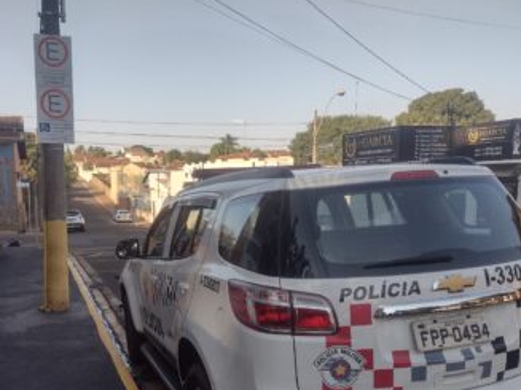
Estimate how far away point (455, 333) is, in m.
2.595
